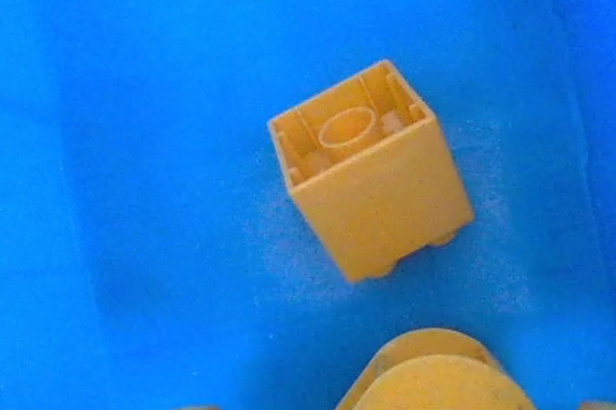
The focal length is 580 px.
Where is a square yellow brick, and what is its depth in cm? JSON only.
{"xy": [373, 182], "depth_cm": 11.3}
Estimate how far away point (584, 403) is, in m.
0.09
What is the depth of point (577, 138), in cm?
13.9
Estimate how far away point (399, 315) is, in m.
0.14
